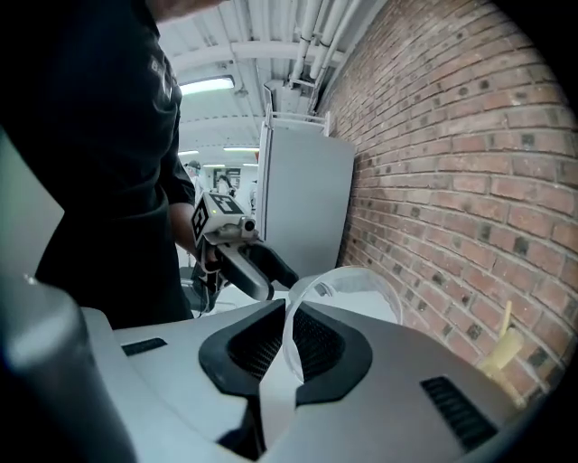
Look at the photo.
Input: Camera distance of the spot at [210, 139]?
Output: approximately 325.6 centimeters
Input: The spot at [276, 148] is how far from the camera?
Output: approximately 65.7 centimeters
Input: What's the spatial distance between the spot at [306, 125] and the spot at [314, 188]?
Output: approximately 91.7 centimeters
Input: Which is closer to the camera if you compare the spot at [306, 125] and the spot at [291, 198]?
Output: the spot at [291, 198]
Input: distance from camera to the spot at [370, 130]?
Output: approximately 61.1 centimeters
Input: What depth would a depth sensor at the camera report for the spot at [351, 251]?
Output: approximately 83.1 centimeters
